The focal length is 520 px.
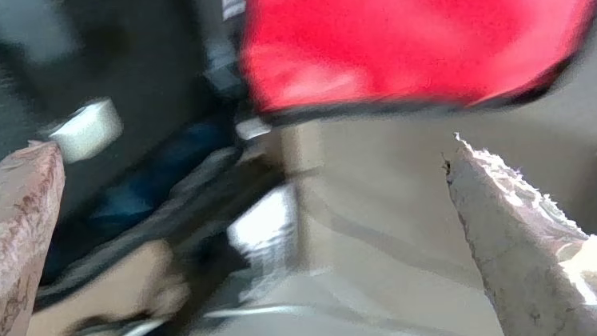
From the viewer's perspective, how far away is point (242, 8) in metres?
0.295

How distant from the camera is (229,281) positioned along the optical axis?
0.538 m

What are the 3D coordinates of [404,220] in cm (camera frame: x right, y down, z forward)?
(10.3, 5.4, 53.4)

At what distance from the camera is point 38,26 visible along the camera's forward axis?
0.217 metres

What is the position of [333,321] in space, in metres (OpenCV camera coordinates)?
(0.046, 0.213, 0.718)

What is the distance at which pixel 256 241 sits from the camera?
0.654 m

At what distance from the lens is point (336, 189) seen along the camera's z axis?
58.3 cm

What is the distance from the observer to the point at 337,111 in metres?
0.324

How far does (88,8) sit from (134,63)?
0.043 metres

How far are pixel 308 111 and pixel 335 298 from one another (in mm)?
478

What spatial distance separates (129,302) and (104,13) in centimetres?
44.2

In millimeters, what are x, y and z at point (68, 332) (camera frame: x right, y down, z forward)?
(-256, 184, 533)

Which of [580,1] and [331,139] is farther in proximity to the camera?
[331,139]

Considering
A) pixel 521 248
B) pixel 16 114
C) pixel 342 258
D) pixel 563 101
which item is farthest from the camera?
pixel 342 258

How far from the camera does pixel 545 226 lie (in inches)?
3.95

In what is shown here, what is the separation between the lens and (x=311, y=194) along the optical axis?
0.627 metres

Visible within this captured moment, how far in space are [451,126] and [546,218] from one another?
1.078ft

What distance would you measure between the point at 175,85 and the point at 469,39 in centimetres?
16.3

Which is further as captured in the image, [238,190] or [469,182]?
[238,190]

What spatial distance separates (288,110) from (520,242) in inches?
8.96

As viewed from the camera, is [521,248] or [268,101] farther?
[268,101]

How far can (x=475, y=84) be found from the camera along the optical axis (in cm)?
31.1

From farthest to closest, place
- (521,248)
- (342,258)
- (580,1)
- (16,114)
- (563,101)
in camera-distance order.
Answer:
(342,258) → (563,101) → (580,1) → (16,114) → (521,248)
